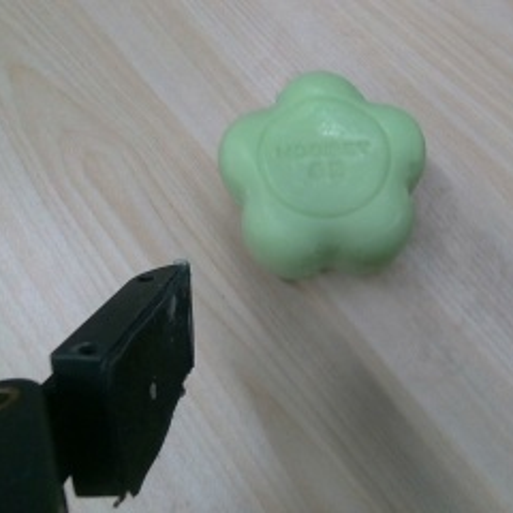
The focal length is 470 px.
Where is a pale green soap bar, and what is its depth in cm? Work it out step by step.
Location: (323, 154)
Edge pixels: (225, 182), (423, 164)
Span in the image = sqrt((423 - 225)^2 + (182 - 164)^2) = 199 px
Actual span: about 6.1 cm
Distance from the camera = focal length * actual span / span in the image = 470 * 6.1 / 199 = 14.4 cm
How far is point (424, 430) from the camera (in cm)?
15.1
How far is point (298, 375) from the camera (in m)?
0.155
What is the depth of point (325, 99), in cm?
14.2
